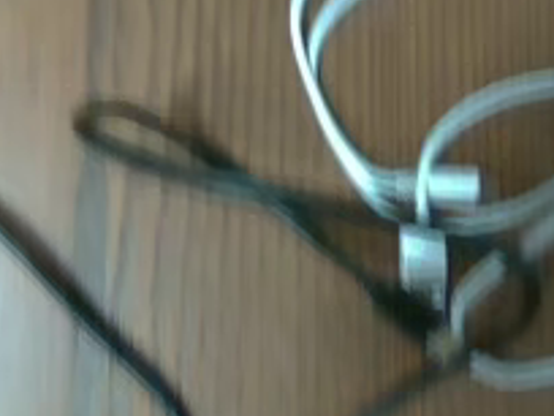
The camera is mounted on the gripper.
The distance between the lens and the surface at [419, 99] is 0.276 meters.
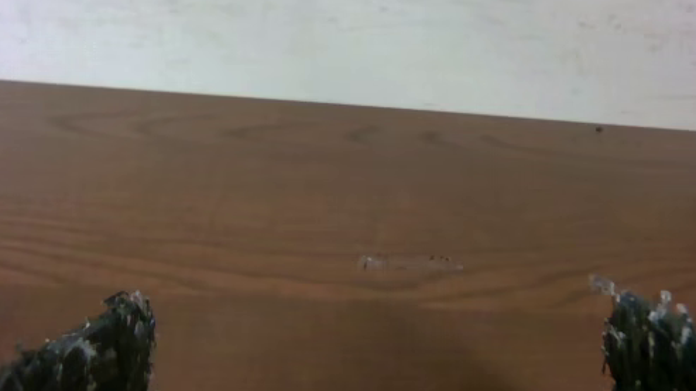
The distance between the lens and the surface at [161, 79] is 0.602 meters.
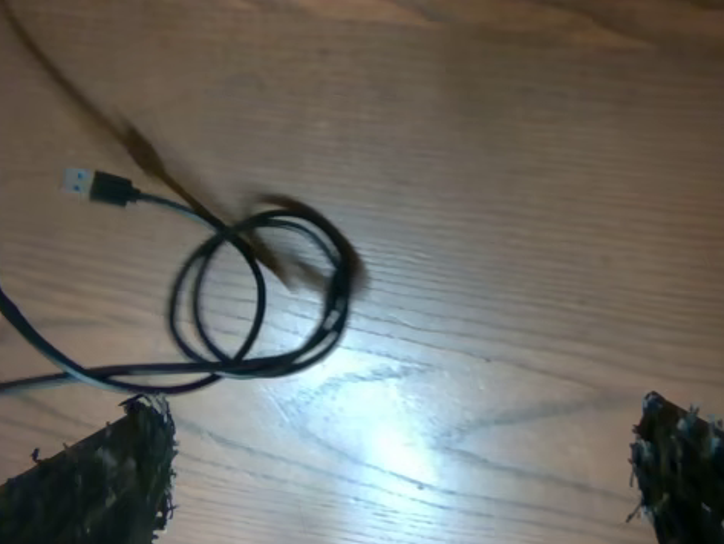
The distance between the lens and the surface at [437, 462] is 0.296 meters.
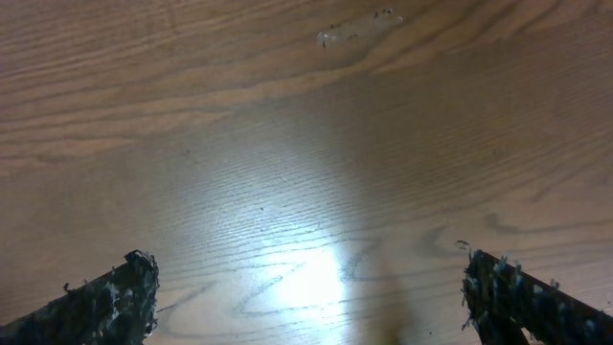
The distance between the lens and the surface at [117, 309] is 0.079 meters.
